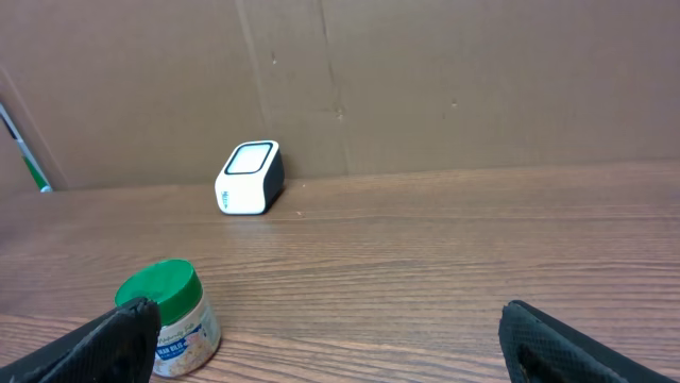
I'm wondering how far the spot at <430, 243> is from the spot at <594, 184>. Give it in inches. approx. 10.5 inches
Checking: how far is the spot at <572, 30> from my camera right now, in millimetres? approx. 474 millimetres
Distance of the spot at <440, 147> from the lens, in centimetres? approx. 59.6 centimetres
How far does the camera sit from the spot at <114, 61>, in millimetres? approx. 688 millimetres
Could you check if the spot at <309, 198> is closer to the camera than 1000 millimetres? yes
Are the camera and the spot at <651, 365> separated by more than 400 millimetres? no
